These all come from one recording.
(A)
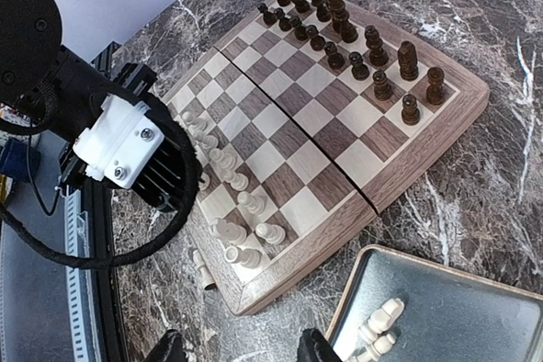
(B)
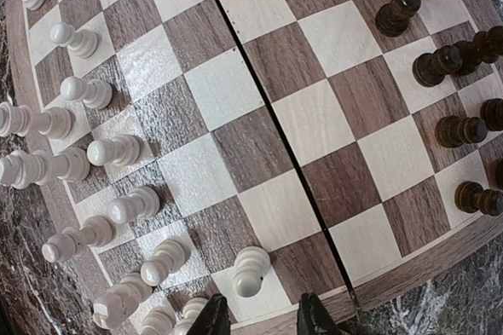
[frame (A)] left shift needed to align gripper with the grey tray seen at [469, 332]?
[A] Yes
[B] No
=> [B]
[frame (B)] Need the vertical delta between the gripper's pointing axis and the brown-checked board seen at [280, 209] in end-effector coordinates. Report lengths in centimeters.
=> up by 1 cm
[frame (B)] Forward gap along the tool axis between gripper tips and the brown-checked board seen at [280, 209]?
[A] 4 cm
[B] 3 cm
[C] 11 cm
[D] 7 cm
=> [A]
